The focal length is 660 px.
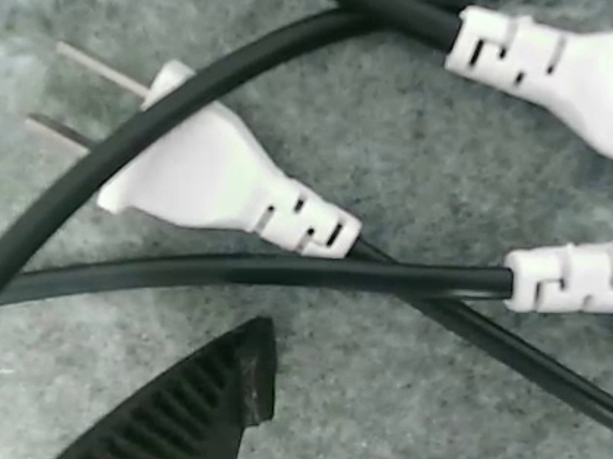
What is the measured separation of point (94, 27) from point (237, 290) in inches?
1.96

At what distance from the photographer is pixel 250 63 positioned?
0.10m

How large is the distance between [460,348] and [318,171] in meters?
0.04

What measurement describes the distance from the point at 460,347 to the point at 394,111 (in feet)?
0.14

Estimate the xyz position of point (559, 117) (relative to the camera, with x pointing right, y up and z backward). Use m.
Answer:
(0.041, 0.018, -0.106)

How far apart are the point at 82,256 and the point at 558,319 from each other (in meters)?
0.09

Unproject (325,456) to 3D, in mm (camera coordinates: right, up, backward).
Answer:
(4, -44, -126)

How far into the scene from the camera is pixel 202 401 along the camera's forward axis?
10.1cm

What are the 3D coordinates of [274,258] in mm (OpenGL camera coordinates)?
(-5, -5, -110)

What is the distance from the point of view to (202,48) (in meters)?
0.11

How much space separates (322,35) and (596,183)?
5.1cm

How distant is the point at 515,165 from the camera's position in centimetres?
10.9

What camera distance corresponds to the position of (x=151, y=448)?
93 millimetres

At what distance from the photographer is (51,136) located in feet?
0.36

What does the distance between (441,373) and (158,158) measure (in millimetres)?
63

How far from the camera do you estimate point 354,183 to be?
0.11 metres

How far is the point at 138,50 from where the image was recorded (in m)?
0.11

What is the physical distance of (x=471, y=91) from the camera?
10.6 centimetres
